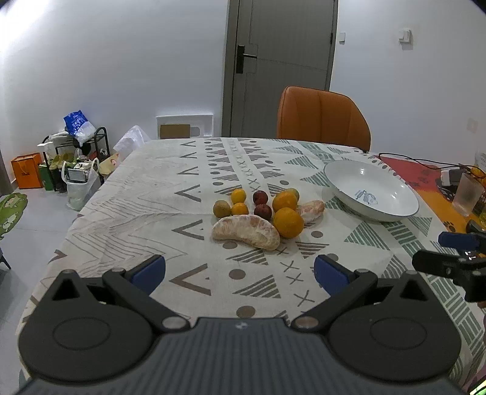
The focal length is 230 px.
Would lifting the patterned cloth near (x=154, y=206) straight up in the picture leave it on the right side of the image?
No.
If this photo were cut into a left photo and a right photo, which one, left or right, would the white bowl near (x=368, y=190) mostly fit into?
Right.
